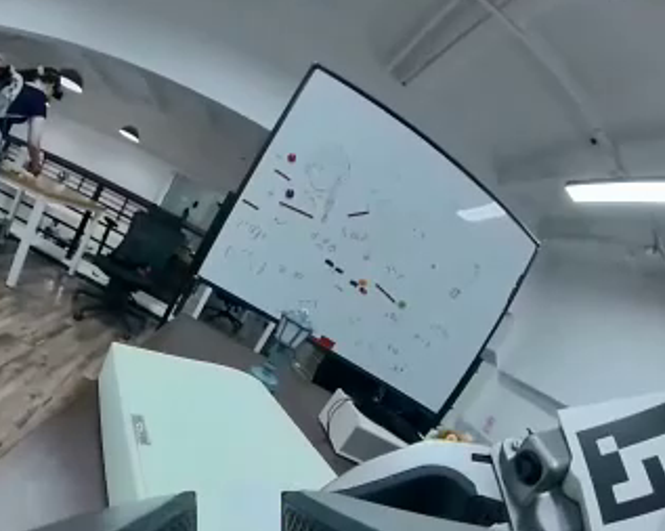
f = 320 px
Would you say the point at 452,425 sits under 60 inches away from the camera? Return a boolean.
False
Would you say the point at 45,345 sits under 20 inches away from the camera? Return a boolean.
False
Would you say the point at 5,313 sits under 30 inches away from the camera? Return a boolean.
False
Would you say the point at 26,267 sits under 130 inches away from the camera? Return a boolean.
True
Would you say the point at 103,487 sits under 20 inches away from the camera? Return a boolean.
True
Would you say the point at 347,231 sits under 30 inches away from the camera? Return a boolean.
False
